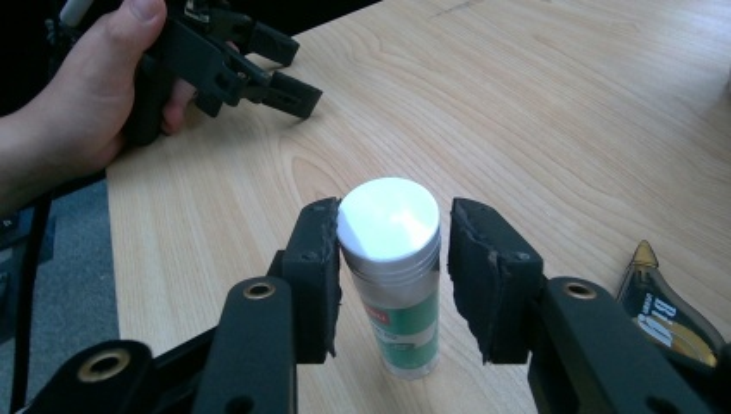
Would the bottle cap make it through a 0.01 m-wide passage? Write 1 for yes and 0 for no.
0
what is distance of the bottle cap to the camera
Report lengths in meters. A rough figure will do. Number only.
0.09
